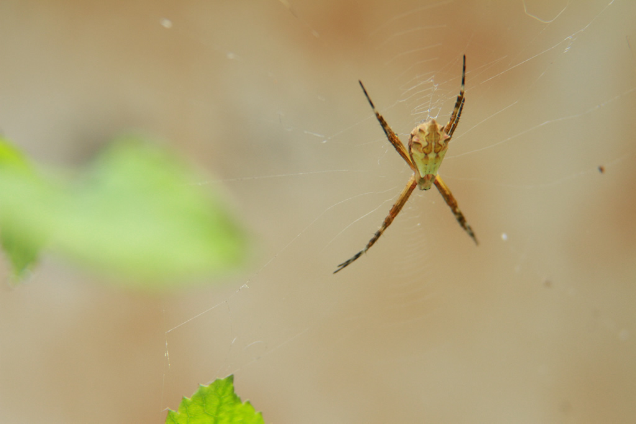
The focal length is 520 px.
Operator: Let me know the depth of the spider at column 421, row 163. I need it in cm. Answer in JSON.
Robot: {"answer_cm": 8.3}
